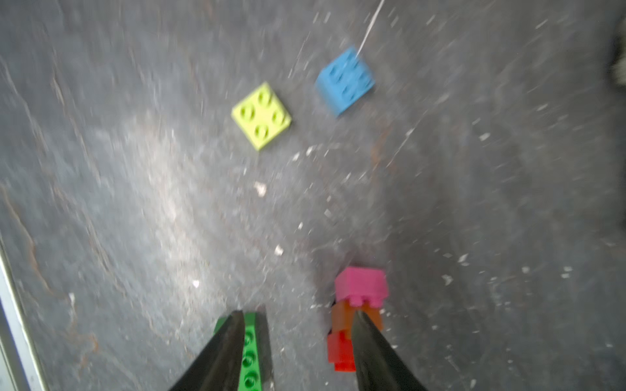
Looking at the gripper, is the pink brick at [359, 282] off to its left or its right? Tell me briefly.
Right, as far as I can tell.
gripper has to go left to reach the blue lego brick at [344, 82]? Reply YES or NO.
NO
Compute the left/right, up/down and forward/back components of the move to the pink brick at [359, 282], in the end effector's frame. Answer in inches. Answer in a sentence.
Move the gripper 1.7 in right, 1.7 in down and 2.4 in forward.
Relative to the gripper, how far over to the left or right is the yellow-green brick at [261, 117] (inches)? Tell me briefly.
For the yellow-green brick at [261, 117]: 1.2 in left.
